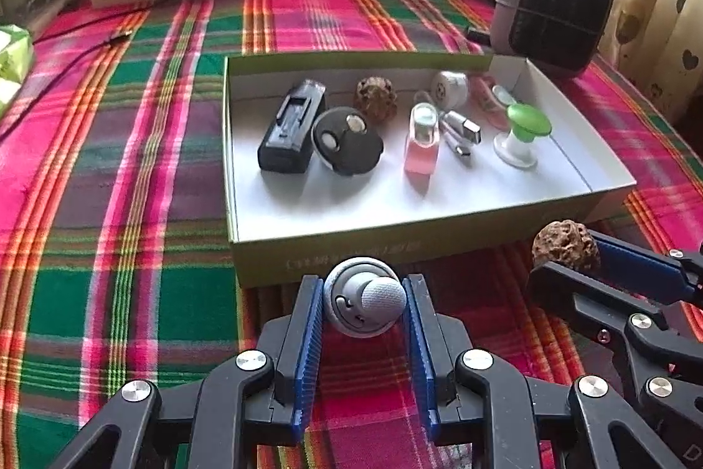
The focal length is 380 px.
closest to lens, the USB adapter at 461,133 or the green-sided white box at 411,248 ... green-sided white box
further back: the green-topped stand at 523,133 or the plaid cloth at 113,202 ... green-topped stand
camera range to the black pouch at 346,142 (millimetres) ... 210
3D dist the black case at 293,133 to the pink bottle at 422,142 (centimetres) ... 7.4
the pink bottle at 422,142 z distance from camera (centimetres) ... 22.1
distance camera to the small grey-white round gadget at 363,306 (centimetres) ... 10.1
